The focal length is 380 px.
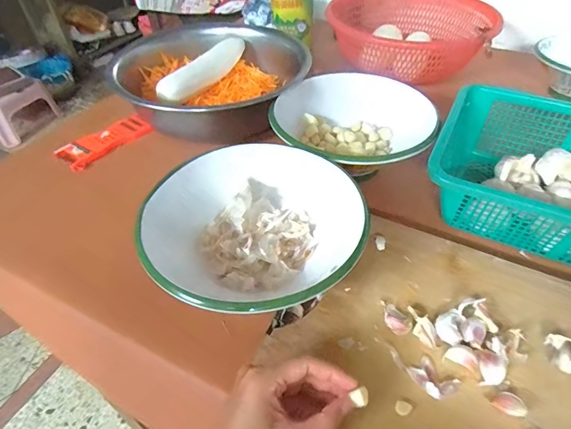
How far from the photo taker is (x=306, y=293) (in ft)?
1.089

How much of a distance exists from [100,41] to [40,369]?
1.829m

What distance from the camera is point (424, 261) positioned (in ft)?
1.452

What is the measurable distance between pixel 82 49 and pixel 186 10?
4.367 feet

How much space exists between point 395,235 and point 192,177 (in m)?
0.266

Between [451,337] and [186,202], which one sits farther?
[186,202]

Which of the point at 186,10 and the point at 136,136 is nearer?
the point at 136,136

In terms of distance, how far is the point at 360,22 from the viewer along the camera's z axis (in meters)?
0.887

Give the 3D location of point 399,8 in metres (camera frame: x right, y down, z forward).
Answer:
(0.269, -0.483, 0.886)

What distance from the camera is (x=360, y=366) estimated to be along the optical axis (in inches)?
14.00

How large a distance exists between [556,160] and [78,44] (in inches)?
93.03

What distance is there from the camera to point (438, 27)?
873mm

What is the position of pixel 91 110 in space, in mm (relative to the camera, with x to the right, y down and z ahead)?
(-371, -198, 720)

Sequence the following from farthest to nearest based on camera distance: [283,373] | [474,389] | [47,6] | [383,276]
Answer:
1. [47,6]
2. [383,276]
3. [474,389]
4. [283,373]

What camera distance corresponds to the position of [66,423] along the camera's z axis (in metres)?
1.064

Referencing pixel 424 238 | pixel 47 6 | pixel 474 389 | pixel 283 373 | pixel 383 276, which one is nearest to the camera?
pixel 283 373

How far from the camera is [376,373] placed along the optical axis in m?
0.349

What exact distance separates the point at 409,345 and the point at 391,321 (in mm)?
28

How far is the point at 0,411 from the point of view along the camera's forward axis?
3.571 feet

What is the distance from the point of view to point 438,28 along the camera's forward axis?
873mm

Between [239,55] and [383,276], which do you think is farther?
[239,55]

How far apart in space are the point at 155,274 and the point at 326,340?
0.180m

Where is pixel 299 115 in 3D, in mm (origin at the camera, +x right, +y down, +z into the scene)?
(21, -158, 599)
